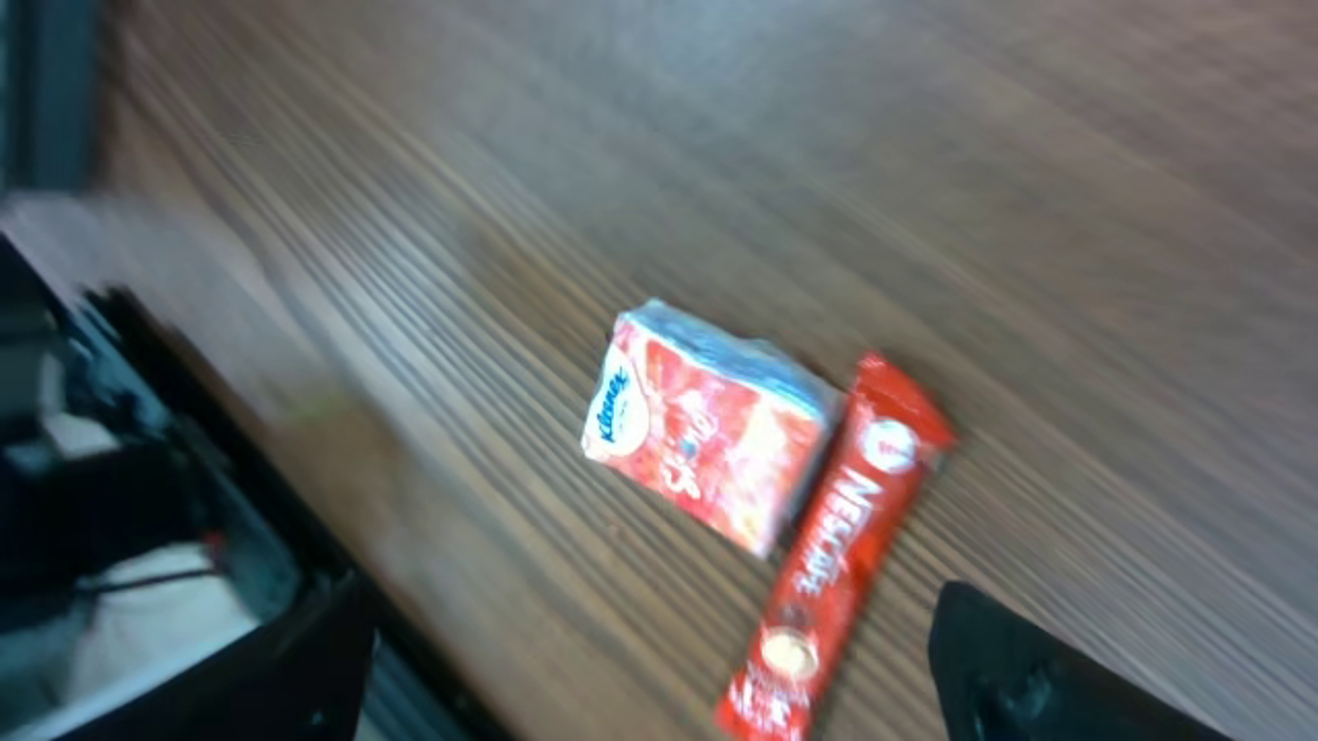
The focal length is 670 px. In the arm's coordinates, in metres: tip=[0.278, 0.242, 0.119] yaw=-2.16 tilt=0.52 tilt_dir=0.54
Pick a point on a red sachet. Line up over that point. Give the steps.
Red sachet: at (894, 441)
Spot straight below the gripper: (836, 413)
Error right in the picture ≈ 0.016 m
Error up in the picture ≈ -0.006 m
Picture right, in the arm's axes = (cos(yaw), sin(yaw)) = (cos(-2.16), sin(-2.16)) = (-0.556, -0.831)
Picture up, in the arm's axes = (-sin(yaw), cos(yaw)) = (0.831, -0.556)
Move = error right × picture right + error up × picture up = 0.016 × (-0.556, -0.831) + (-0.006) × (0.831, -0.556) = (-0.014, -0.010) m
New position = tip + move = (0.278, 0.242) + (-0.014, -0.010) = (0.264, 0.232) m
Distance to move = √((-0.014)² + (-0.010)²) = 0.017 m
Lined up to begin with (within 0.02 m)? 0.017 < 0.02, so yes
